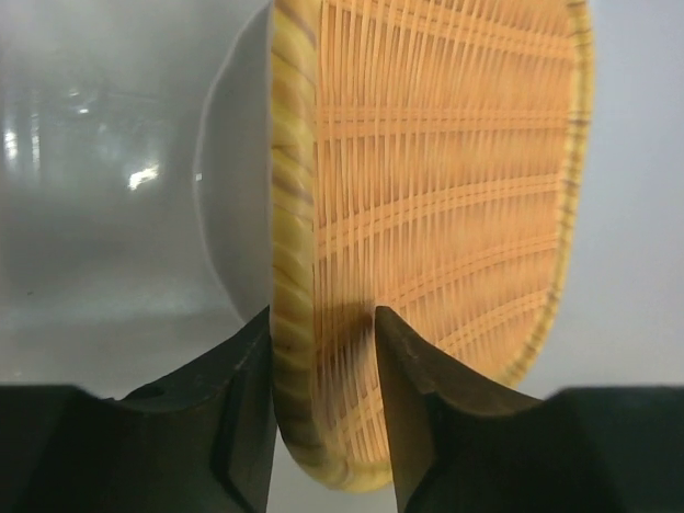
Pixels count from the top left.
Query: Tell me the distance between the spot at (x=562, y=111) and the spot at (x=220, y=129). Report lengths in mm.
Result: Looks like 166 mm.
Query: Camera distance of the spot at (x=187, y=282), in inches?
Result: Roughly 7.5 in from the viewpoint.
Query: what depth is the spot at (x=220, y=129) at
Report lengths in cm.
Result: 18.4 cm from the camera.
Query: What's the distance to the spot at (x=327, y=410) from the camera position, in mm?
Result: It's about 129 mm away.
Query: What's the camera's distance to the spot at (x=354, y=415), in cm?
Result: Roughly 14.1 cm.
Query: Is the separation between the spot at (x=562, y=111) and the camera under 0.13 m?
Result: no
